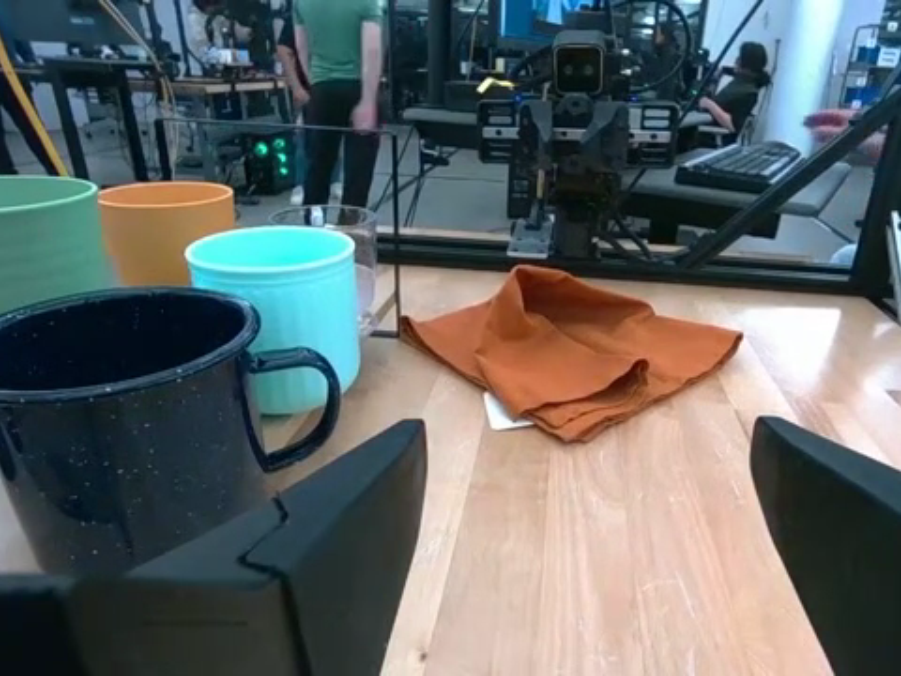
How far is the navy mug at pixel column 111, row 423 from where the fingertips are?
Options: 0.083m | 0.171m | 0.040m
-> 0.171m
